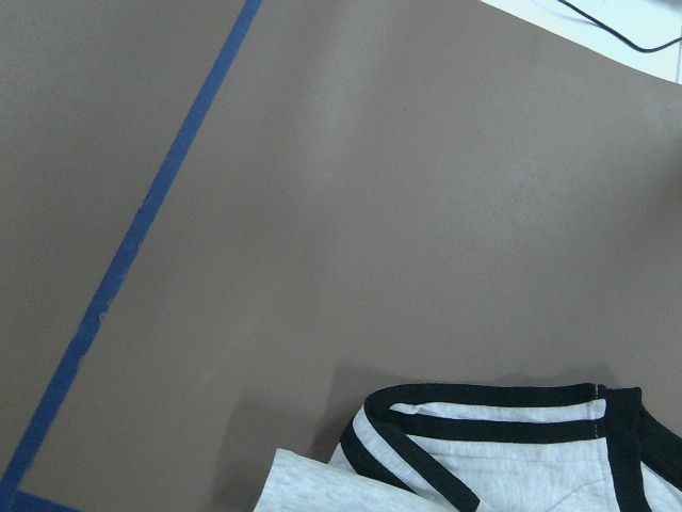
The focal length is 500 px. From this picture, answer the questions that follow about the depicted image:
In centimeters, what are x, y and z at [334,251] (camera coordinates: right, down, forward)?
(-0.4, -0.5, 29.0)

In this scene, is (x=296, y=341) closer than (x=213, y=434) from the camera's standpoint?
No

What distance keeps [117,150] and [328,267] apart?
13.7cm

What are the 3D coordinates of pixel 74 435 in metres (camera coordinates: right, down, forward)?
(-0.130, 0.086, 0.239)

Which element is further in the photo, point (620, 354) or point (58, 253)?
point (620, 354)

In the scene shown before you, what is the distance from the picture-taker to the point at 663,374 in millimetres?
309

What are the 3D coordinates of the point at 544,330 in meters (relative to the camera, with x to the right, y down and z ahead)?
(0.123, 0.043, 0.302)

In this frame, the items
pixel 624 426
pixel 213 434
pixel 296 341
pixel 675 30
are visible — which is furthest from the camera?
pixel 675 30

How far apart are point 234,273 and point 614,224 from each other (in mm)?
252

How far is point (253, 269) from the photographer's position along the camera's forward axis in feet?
0.91

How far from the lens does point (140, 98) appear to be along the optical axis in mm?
294

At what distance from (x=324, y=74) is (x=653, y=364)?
0.28 m

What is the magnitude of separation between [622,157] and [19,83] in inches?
15.41

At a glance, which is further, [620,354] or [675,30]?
[675,30]

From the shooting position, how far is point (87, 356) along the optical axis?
25.0 centimetres

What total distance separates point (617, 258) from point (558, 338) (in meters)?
0.07

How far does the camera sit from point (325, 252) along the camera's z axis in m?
0.29

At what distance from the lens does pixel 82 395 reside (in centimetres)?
24.5

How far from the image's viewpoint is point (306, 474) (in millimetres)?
233

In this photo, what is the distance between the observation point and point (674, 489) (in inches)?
11.43

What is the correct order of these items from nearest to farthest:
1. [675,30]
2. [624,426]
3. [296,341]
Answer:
[296,341] < [624,426] < [675,30]

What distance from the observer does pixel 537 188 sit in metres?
0.33

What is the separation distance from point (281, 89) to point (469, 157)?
0.13 metres
